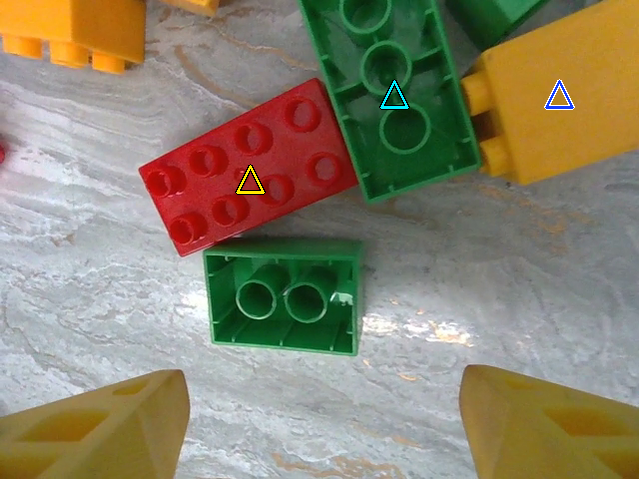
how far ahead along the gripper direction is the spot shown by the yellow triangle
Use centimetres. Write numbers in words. Four centimetres.
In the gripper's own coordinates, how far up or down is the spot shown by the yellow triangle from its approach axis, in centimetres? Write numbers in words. Up four centimetres.
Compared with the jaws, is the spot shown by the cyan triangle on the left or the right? Right.
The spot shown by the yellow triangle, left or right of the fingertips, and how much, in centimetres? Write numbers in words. Left two centimetres.
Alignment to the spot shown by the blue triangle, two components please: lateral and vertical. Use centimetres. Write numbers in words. Right five centimetres, up six centimetres.
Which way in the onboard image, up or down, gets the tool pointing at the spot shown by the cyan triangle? Up.
